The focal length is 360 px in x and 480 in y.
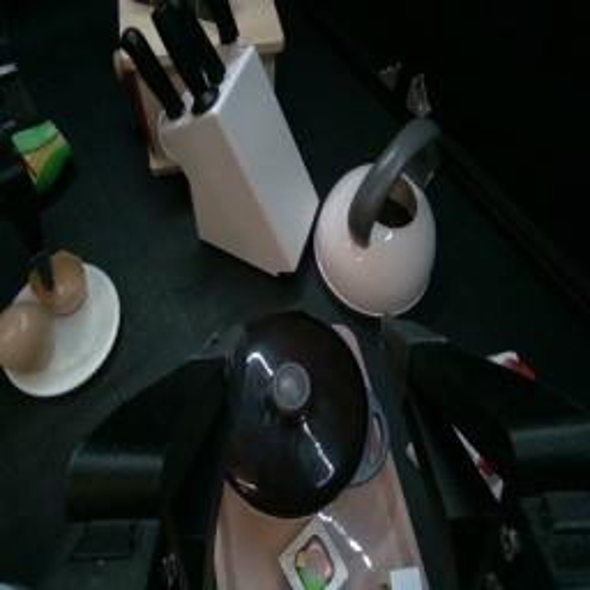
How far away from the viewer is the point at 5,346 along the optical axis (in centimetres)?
33.4

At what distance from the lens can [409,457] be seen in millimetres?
363

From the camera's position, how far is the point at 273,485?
239 millimetres

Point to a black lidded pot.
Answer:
(296, 429)

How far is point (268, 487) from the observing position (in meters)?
0.24

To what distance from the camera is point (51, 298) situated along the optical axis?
0.37 meters

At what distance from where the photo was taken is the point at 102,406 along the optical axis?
0.36 m

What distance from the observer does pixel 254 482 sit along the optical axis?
0.24 m
